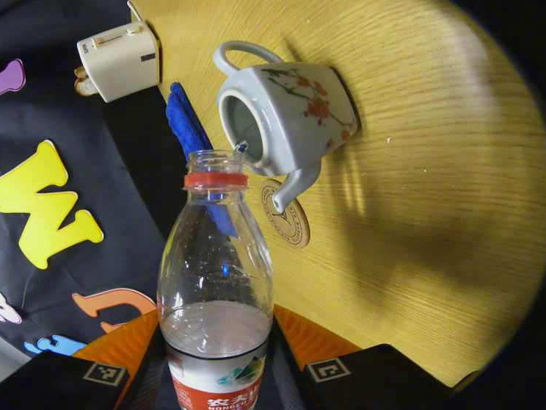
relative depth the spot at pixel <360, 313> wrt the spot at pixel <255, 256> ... 0.118 meters
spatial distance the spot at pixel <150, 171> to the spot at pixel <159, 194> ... 0.068 meters
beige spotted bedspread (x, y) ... not found
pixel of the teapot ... <282, 114>
